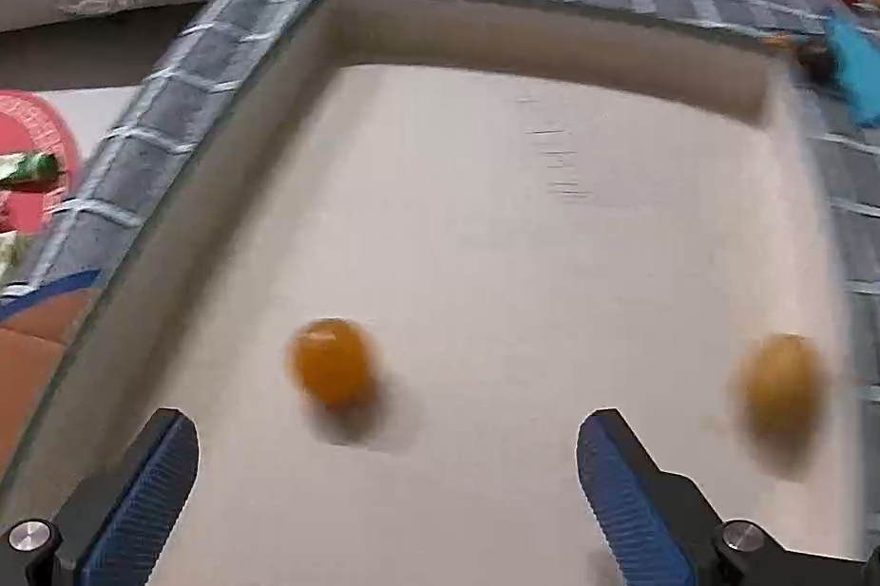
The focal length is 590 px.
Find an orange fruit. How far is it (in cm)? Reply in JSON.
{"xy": [334, 362], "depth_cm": 14.9}
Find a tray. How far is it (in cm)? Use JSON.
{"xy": [531, 29], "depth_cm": 23.5}
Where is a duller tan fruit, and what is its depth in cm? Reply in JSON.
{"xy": [778, 386], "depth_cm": 12.9}
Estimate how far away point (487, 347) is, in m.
0.167
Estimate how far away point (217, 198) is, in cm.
19.6
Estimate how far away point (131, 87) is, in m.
1.219
